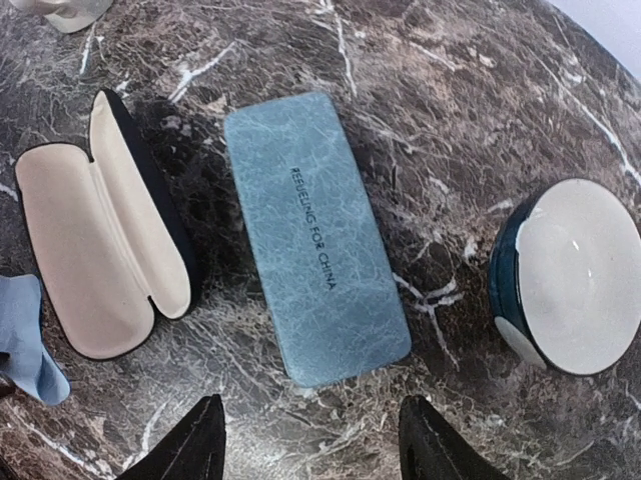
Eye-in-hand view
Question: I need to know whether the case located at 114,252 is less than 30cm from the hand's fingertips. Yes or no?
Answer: Yes

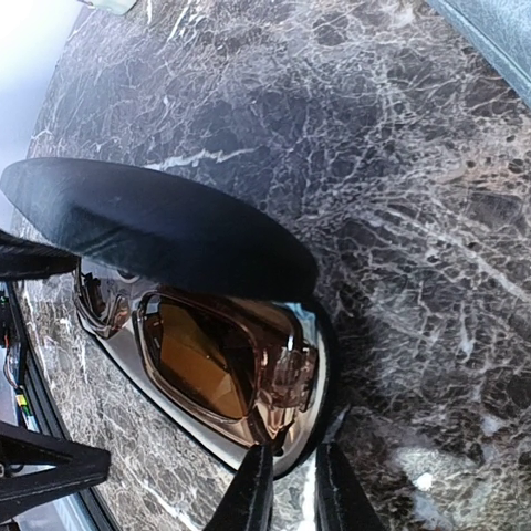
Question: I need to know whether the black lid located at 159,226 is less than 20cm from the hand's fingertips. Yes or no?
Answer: Yes

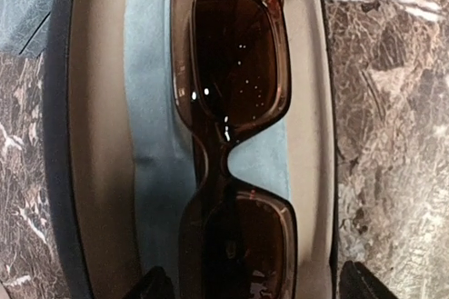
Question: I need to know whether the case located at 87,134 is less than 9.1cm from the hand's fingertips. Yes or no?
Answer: Yes

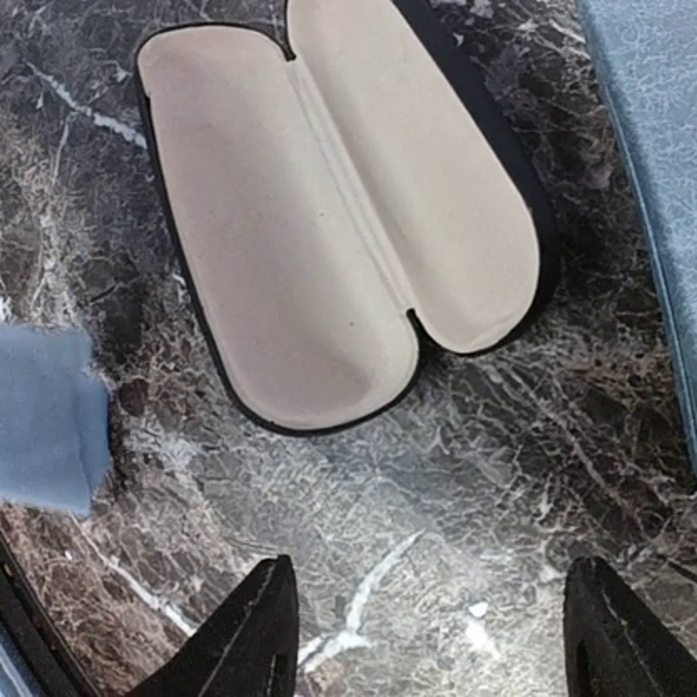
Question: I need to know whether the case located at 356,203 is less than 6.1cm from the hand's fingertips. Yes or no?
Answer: No

